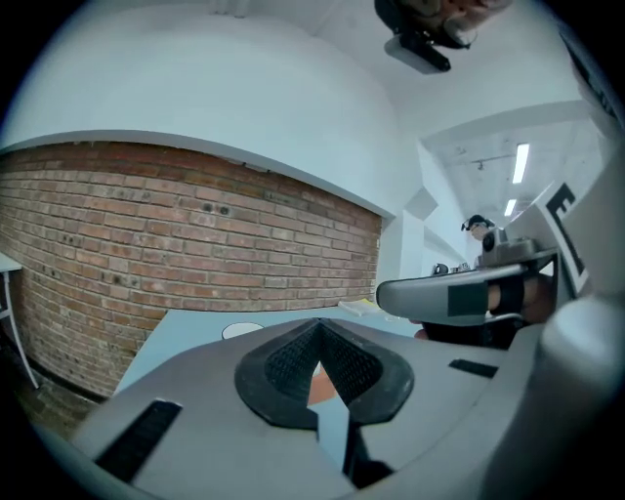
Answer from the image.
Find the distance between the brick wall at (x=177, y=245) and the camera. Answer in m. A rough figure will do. 0.45 m or so.
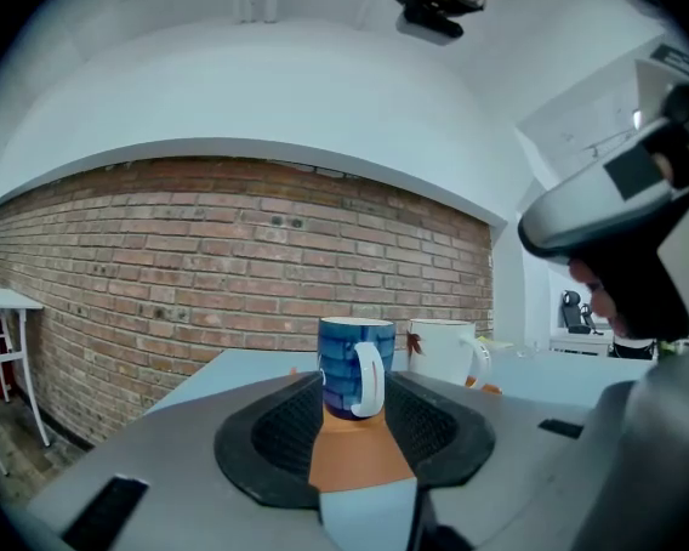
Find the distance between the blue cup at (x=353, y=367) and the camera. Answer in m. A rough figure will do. 0.13 m or so.
